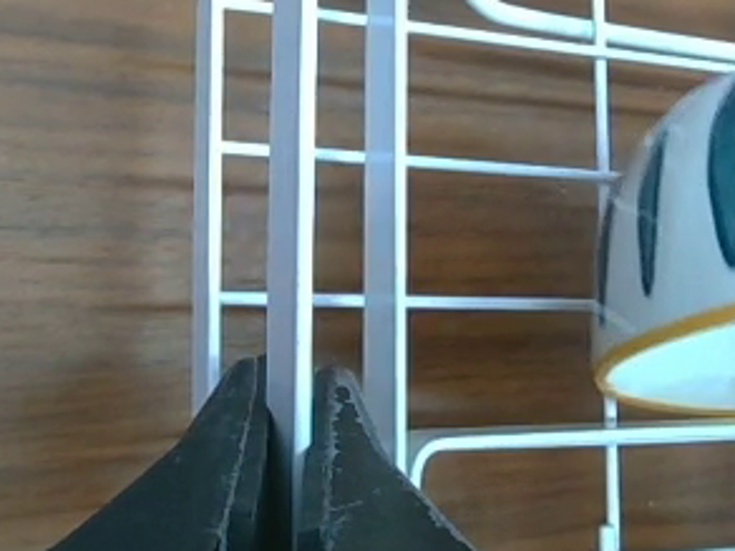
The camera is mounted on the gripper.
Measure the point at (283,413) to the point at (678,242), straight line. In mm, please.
Around 63 mm, point to point.
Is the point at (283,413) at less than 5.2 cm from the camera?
No.
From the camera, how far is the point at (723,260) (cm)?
I'd say 13.1 cm.
